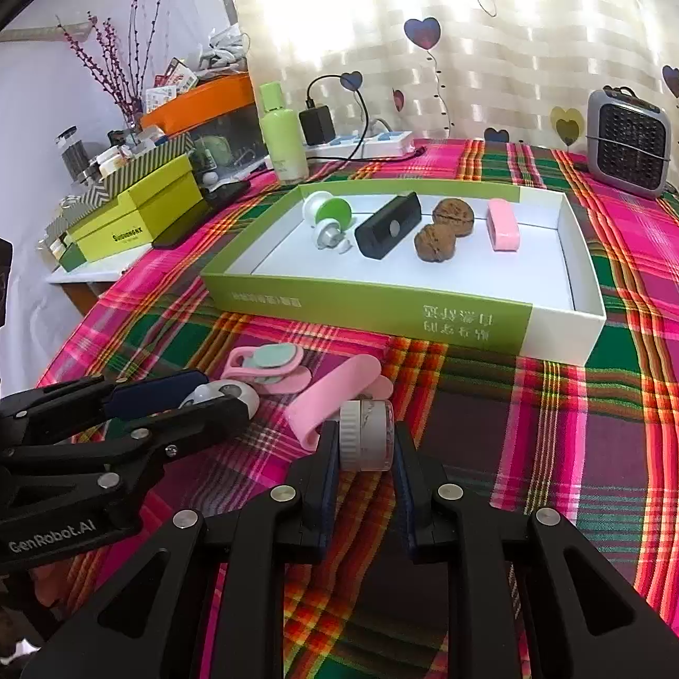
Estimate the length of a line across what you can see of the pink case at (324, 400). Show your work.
Actual span ≈ 4.7 cm
Edges: (293, 434), (368, 354)
Span in pixels = √((368 − 293)² + (434 − 354)²) = 110 px
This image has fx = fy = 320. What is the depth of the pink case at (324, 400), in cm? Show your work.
Distance from the camera = focal length × actual span / span in pixels = 320 × 4.7 / 110 = 13.7 cm
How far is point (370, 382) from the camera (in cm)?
13.1
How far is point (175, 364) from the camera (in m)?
0.20
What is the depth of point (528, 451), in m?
0.12
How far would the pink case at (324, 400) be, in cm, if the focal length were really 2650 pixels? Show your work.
Distance from the camera = focal length × actual span / span in pixels = 2650 × 4.7 / 110 = 113.2 cm
